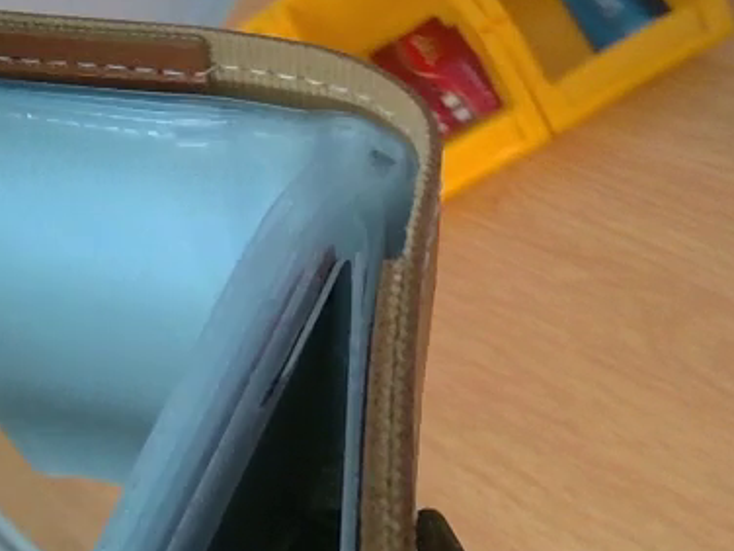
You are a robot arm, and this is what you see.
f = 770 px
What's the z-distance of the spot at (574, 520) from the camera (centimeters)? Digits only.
42.2
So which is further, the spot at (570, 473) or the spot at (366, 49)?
spot at (366, 49)
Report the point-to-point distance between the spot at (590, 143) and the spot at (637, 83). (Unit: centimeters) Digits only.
4.6
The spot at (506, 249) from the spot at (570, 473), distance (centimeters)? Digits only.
14.3
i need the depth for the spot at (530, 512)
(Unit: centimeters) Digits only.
43.3
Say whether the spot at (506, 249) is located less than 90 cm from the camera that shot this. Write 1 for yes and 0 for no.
1
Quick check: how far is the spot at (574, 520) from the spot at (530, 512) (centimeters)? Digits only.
2.5
